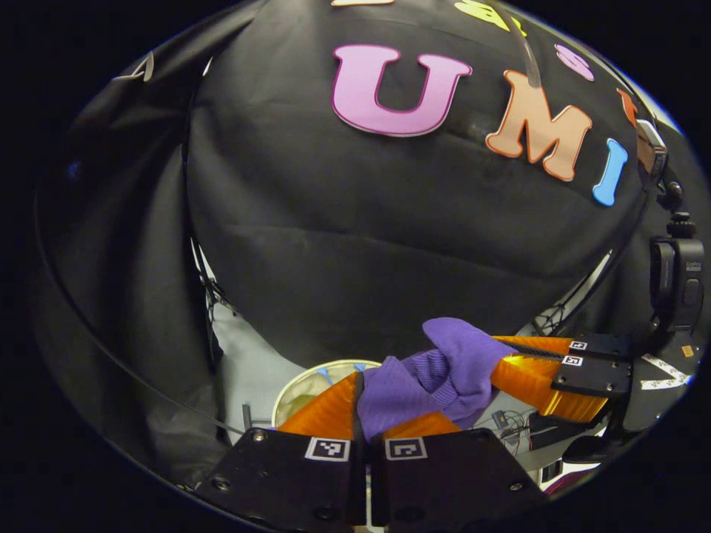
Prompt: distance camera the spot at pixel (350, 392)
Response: The depth is 115 millimeters.

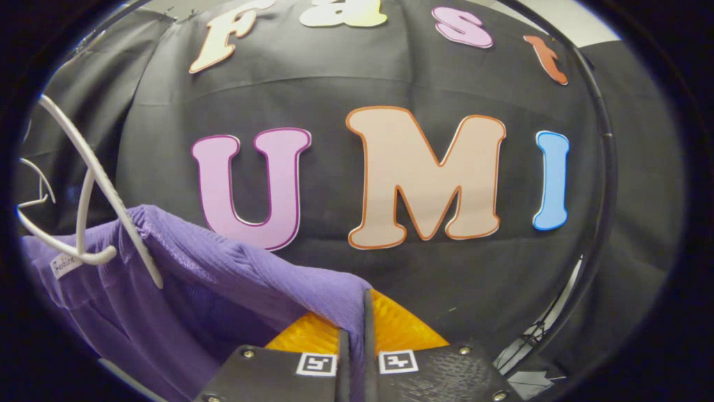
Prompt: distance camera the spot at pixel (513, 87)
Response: The depth is 421 millimeters.

